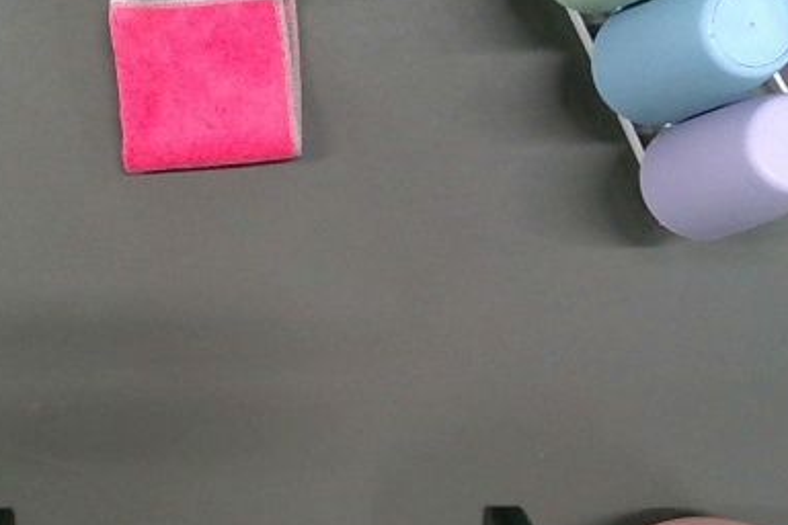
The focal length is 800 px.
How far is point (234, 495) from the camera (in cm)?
60.5
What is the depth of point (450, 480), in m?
0.599
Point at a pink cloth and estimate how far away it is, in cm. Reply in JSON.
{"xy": [206, 56], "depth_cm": 52.5}
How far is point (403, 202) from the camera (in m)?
0.560
